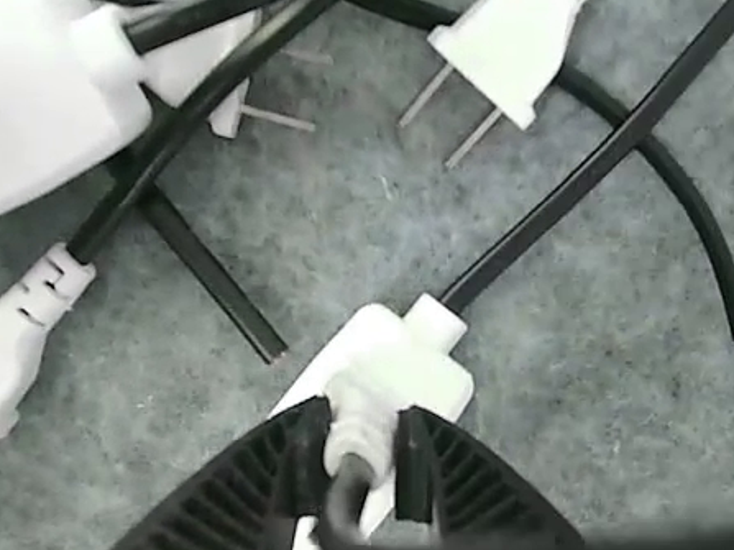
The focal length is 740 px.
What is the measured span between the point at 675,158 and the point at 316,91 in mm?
66

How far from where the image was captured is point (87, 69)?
10.7cm

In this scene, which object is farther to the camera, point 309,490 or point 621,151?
point 621,151

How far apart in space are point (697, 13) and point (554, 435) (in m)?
0.082

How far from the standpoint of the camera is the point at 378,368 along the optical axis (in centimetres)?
13.3

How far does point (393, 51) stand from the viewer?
130 millimetres

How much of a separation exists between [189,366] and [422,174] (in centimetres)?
5.7

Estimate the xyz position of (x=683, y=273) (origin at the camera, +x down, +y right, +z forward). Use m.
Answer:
(0.000, 0.060, 0.137)

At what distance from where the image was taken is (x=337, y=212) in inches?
5.32

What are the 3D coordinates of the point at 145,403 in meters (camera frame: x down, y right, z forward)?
(0.024, -0.042, 0.143)

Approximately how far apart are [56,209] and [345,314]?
54 mm

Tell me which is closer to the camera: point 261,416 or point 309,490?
point 309,490

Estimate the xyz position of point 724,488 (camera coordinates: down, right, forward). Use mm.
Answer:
(44, 73, 146)

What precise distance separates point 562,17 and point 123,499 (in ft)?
0.394

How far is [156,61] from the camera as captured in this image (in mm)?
117

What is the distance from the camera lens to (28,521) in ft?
0.485

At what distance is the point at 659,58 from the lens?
5.11 inches

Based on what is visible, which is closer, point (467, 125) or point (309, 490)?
point (309, 490)

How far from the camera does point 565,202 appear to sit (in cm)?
13.3

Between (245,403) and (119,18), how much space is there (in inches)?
2.76

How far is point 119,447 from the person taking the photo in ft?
0.475
